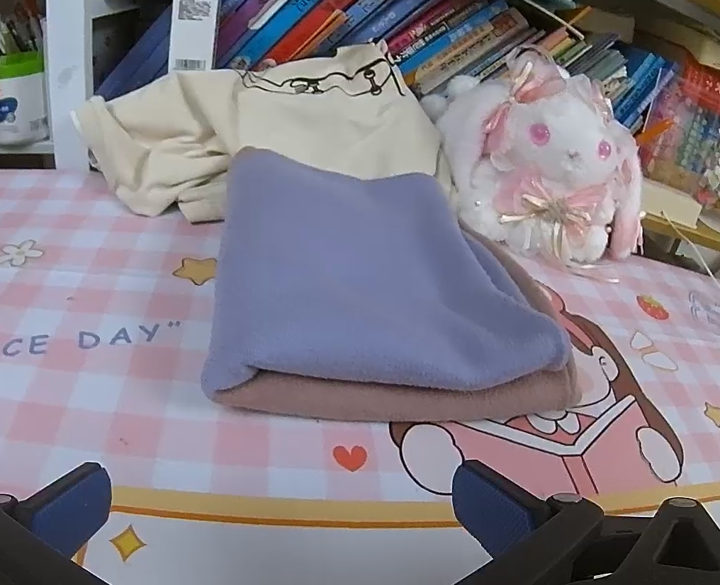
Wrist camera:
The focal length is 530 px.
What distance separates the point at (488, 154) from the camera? 0.441 m
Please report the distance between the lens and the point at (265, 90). 0.455 m
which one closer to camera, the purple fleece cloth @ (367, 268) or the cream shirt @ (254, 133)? the purple fleece cloth
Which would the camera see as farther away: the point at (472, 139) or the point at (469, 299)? the point at (472, 139)
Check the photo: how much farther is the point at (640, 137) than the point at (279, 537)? 0.309 m
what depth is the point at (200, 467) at 0.221 m
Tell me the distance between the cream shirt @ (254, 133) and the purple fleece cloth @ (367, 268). 0.204 m
